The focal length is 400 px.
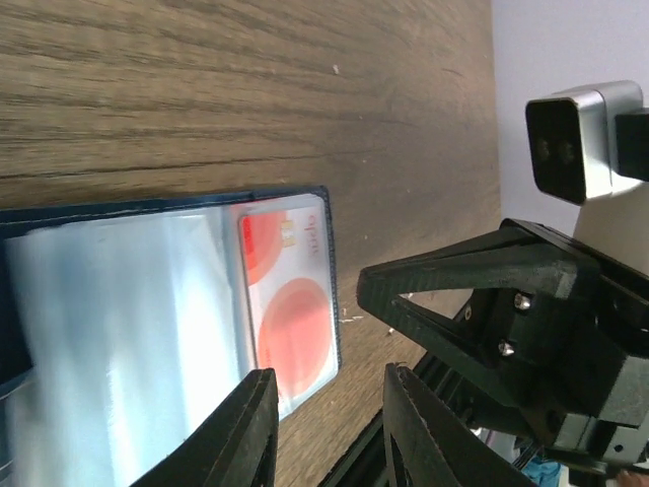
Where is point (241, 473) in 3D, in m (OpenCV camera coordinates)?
(-0.014, 0.037, 0.065)

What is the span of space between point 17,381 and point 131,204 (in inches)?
2.36

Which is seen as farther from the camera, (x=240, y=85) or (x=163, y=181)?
(x=240, y=85)

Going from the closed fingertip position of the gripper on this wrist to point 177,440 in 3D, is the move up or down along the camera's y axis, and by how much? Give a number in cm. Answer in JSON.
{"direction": "down", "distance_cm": 3.0}

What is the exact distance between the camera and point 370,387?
26.7 cm

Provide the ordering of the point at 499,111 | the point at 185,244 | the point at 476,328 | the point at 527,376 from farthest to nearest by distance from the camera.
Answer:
the point at 499,111 → the point at 476,328 → the point at 527,376 → the point at 185,244

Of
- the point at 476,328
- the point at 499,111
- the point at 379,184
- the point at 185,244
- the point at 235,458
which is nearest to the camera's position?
the point at 235,458

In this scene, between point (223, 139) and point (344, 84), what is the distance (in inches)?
4.21

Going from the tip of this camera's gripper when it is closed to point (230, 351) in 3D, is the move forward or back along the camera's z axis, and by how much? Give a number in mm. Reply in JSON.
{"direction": "forward", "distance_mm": 56}

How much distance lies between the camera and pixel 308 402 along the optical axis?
0.692 ft

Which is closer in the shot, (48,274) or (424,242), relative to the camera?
(48,274)

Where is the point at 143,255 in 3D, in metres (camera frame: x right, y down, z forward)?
(-0.055, 0.002, 0.118)

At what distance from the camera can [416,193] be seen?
330mm

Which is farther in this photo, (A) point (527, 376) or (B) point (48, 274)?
(A) point (527, 376)

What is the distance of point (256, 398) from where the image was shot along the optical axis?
76mm

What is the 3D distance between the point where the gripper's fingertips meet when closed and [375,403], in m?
0.195

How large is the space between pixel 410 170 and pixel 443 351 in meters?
0.186

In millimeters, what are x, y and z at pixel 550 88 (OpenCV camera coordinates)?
(326, -233, 579)

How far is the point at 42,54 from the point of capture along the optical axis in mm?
109

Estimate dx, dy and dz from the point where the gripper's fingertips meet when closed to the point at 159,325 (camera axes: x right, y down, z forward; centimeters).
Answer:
(-5.3, -1.0, 2.8)

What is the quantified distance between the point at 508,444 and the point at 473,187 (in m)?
0.436

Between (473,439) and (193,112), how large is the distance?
5.57 inches

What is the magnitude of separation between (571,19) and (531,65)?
0.070m

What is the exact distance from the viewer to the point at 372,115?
268mm

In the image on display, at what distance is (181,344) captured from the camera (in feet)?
0.429

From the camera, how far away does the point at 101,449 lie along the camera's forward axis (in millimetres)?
107

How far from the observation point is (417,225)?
332 mm
